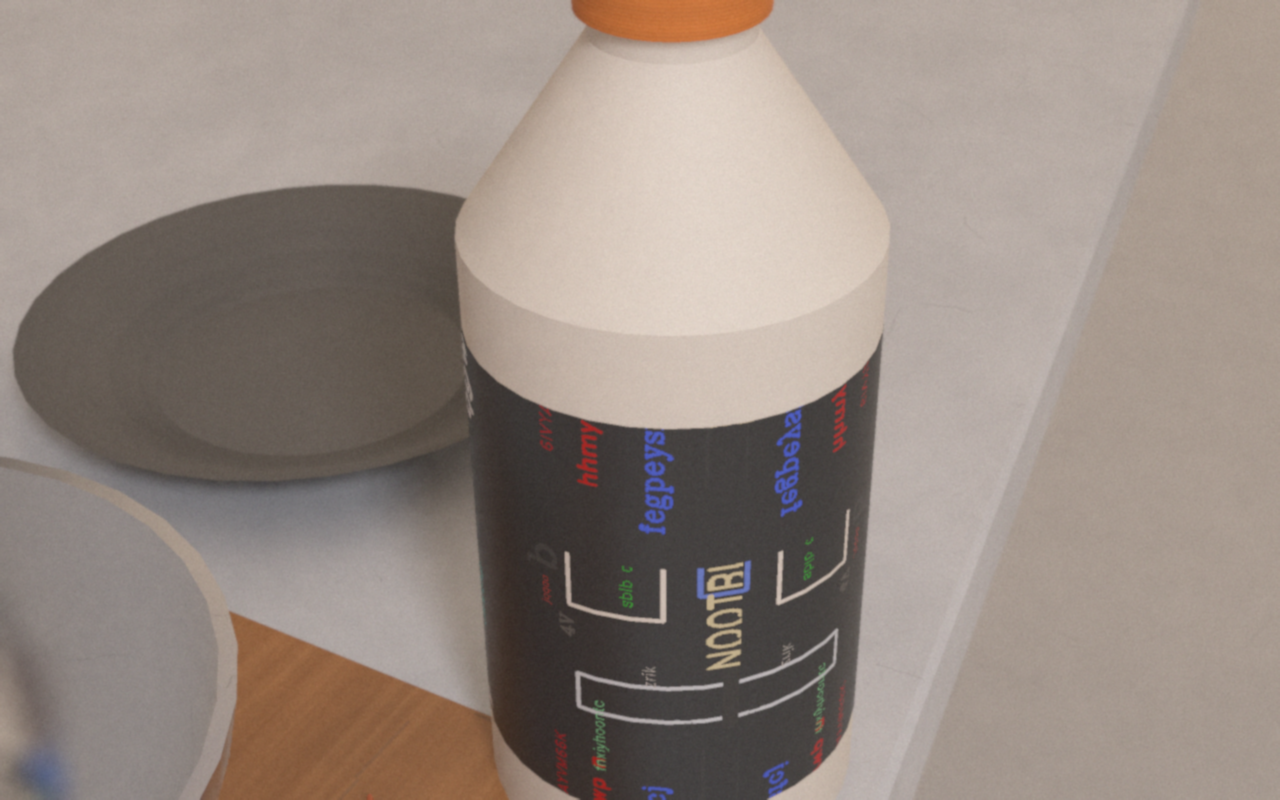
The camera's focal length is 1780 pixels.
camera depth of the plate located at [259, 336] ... 47 cm
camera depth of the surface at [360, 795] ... 34 cm
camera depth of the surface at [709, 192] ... 26 cm
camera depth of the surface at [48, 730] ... 33 cm
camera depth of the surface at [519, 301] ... 26 cm
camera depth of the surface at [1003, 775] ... 120 cm
